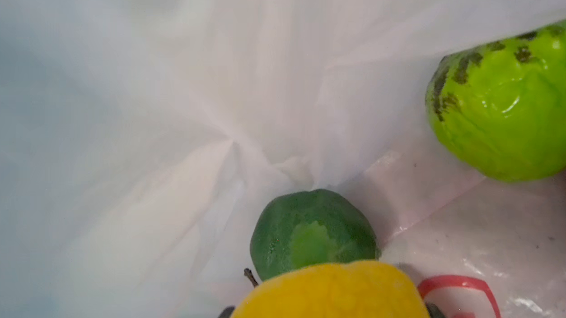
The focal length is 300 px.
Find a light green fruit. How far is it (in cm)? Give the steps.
Position in the image: (519, 95)
Opposite edges: (502, 39), (544, 176)
Size in pixels = √((544 − 502)² + (176 − 39)²) = 143 px
Real size ≈ 5.9 cm
Depth = focal length × real size ÷ size in pixels = 300 × 5.9 ÷ 143 = 12.4 cm
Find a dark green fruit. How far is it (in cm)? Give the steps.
Position in the image: (311, 229)
Opposite edges: (251, 241), (366, 219)
Size in pixels = √((366 − 251)² + (241 − 219)²) = 117 px
Real size ≈ 7.6 cm
Depth = focal length × real size ÷ size in pixels = 300 × 7.6 ÷ 117 = 19.5 cm
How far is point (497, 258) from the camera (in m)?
0.170
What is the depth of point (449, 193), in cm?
19.0
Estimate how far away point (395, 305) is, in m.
0.080
